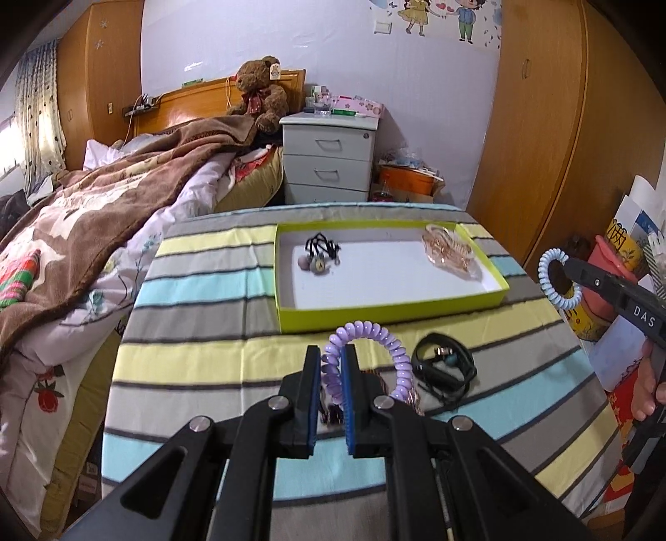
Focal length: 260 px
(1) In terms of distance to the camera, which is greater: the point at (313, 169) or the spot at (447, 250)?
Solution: The point at (313, 169)
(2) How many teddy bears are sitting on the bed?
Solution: One
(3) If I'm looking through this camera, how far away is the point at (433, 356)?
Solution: Approximately 23.2 centimeters
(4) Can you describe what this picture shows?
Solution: A black gripper holds a purple coiled hair tie over a striped table with a shallow green-edged tray, in a bedroom with a bed, a teddy bear and wooden wardrobes.
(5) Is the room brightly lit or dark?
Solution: Brightly lit
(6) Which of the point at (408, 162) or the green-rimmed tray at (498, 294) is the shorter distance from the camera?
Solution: The green-rimmed tray at (498, 294)
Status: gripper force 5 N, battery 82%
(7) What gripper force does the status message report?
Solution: The reported gripper force is 5 N.
